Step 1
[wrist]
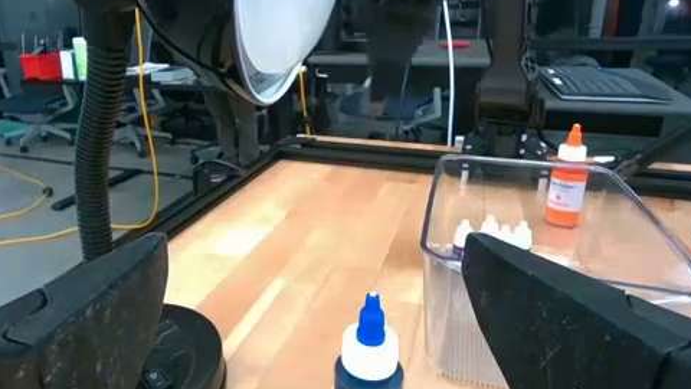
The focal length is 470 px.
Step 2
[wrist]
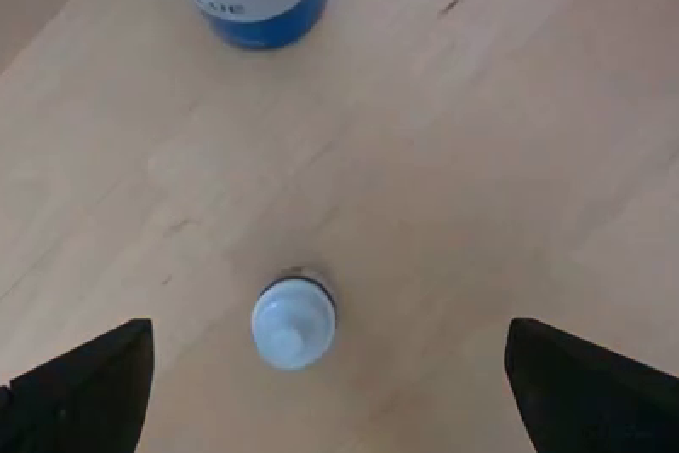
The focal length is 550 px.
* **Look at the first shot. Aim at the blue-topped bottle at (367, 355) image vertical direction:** Down
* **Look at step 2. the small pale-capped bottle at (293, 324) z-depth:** 111 mm
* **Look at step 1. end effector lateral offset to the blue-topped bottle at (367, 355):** Right by 31 mm
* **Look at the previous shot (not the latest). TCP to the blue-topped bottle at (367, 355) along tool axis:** 77 mm
